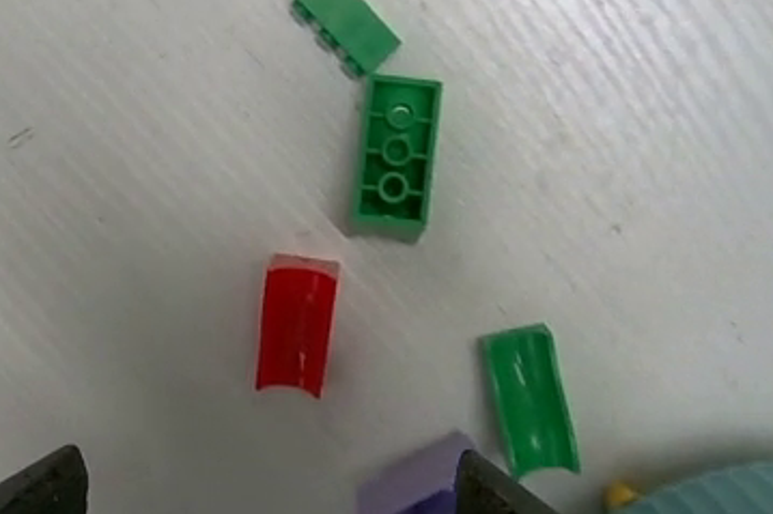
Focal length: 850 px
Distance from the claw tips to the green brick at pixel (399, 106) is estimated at 8.4 centimeters.
